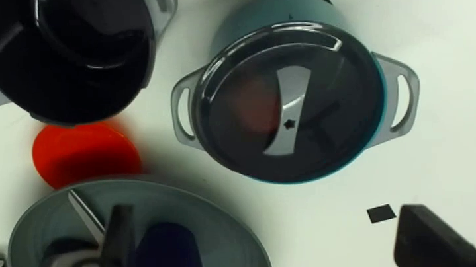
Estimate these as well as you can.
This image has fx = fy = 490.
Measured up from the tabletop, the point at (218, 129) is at 86 mm.
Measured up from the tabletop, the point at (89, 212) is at 26 mm.
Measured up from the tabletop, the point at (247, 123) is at 85 mm.
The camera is 362 mm above the tabletop.
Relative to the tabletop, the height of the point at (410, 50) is 0 mm.
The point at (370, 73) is 84 mm above the tabletop.
